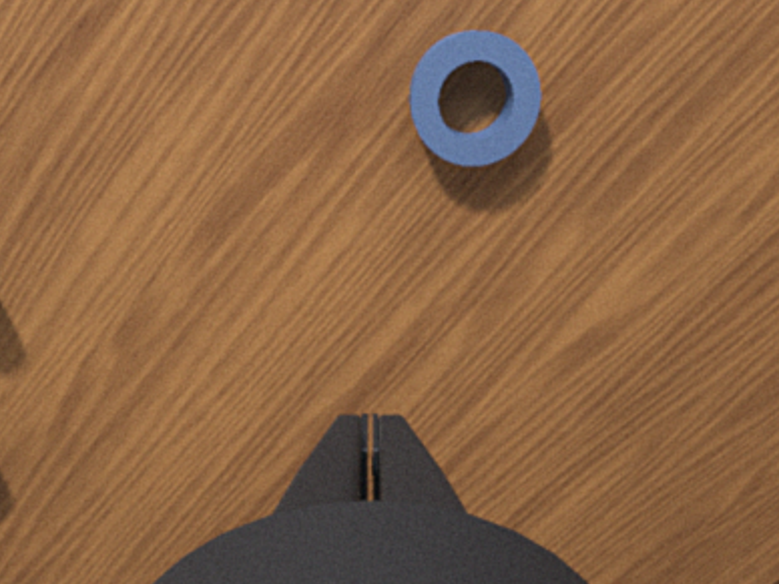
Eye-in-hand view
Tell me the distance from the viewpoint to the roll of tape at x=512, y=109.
289 mm
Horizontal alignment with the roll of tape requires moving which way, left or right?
right
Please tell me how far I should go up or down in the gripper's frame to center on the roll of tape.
up: 59 mm
